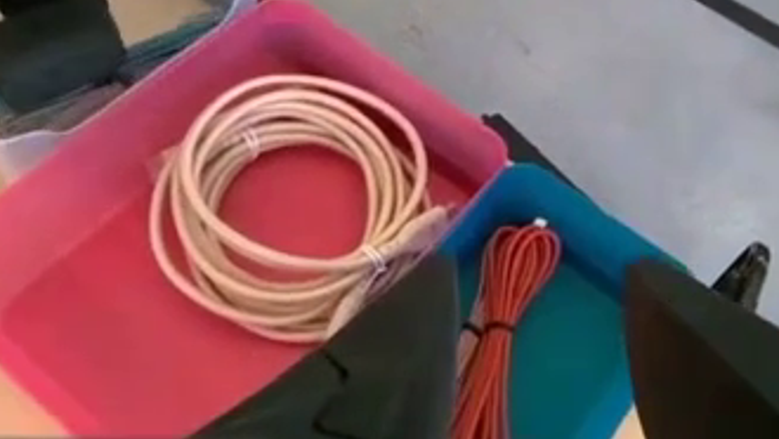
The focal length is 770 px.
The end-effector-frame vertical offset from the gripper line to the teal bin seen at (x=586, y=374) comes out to 21.5 cm down.
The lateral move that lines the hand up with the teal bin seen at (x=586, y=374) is 5.3 cm to the right.
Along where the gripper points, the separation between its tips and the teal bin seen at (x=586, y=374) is 27.1 cm.
